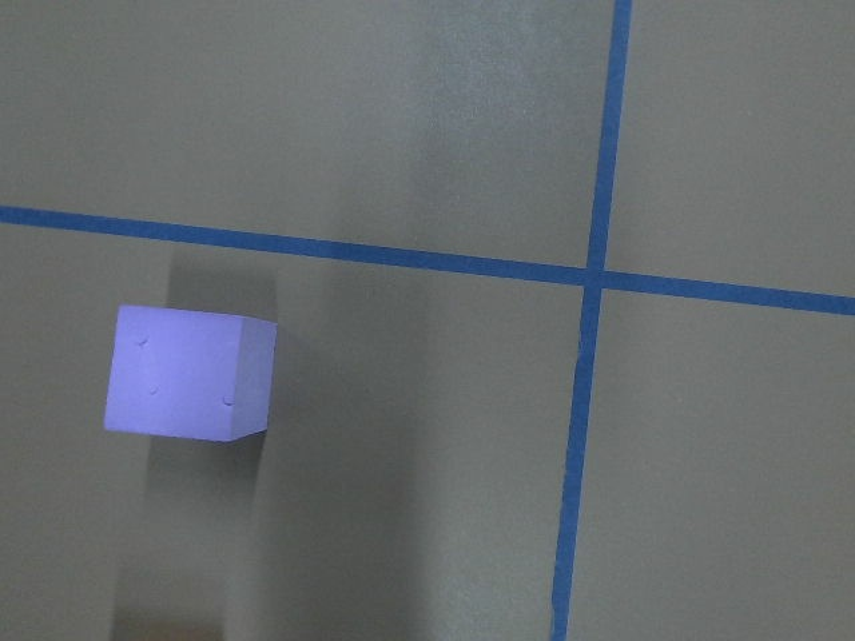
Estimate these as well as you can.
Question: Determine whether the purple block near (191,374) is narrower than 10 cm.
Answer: Yes

